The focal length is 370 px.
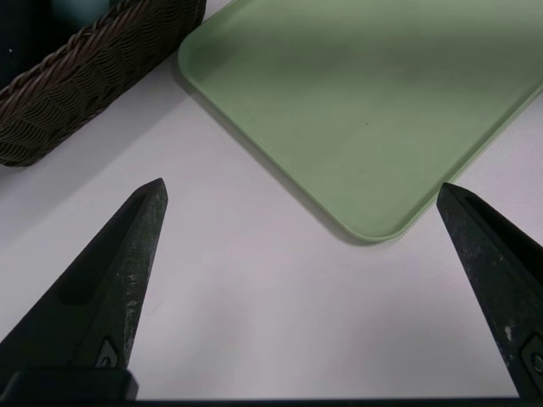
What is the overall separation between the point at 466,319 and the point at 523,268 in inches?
8.64

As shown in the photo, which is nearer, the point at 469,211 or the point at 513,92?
the point at 469,211

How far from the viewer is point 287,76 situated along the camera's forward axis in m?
0.34

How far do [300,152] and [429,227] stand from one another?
0.404 ft

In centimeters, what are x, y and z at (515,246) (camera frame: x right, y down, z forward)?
(6.2, 1.1, 9.2)

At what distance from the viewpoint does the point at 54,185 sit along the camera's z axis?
1.058ft

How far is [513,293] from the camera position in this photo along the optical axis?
0.273 feet

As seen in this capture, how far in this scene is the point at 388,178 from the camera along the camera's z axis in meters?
0.30

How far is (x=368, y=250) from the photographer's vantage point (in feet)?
0.95

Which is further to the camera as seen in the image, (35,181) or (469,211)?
(35,181)

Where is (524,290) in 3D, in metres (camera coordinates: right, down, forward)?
(0.056, 0.019, 0.079)

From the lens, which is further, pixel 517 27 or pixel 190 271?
pixel 517 27

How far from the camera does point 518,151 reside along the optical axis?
1.013 ft

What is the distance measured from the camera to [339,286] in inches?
11.13

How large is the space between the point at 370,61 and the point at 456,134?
10.3cm

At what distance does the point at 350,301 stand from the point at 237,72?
0.750 feet

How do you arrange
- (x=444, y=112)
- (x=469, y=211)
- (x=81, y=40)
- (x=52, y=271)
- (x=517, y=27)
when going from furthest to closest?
(x=517, y=27), (x=444, y=112), (x=52, y=271), (x=81, y=40), (x=469, y=211)

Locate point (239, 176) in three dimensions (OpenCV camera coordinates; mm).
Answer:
(-27, -24, 316)

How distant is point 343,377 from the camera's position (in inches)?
10.34

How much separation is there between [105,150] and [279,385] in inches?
9.76

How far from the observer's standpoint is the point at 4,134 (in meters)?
0.26

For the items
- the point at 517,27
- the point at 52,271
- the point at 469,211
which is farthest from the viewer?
the point at 517,27
